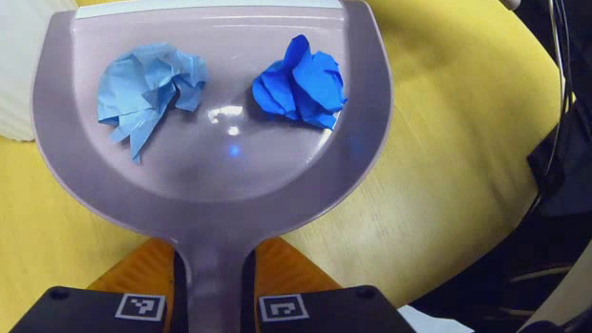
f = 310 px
Operator: Is it the dustpan at (x=213, y=172) or the point at (x=152, y=327) that's farther from the camera?
Robot: the dustpan at (x=213, y=172)
Operator: Is it the point at (x=447, y=34) or the point at (x=264, y=151) that's farther from the camera?
Robot: the point at (x=447, y=34)
Operator: Is it the point at (x=159, y=332) or the point at (x=282, y=286) that's farther from the camera?
Robot: the point at (x=282, y=286)
Operator: Is it the point at (x=128, y=301) or the point at (x=310, y=194) that's farther from the camera?
Robot: the point at (x=310, y=194)
Operator: Using depth, how far is the point at (x=128, y=301) from the dustpan at (x=213, y=172) in millimeters? No need to be exact.
Robot: 85 mm
